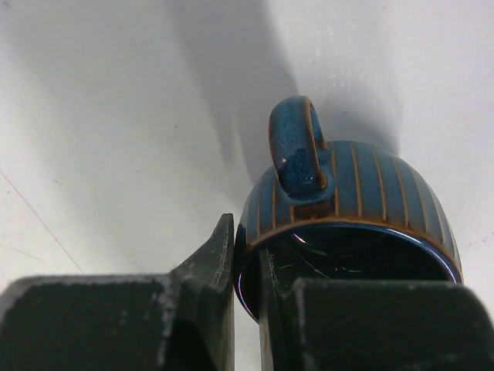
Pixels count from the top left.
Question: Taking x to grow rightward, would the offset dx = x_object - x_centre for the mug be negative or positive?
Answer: positive

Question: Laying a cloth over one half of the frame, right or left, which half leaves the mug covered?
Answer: right

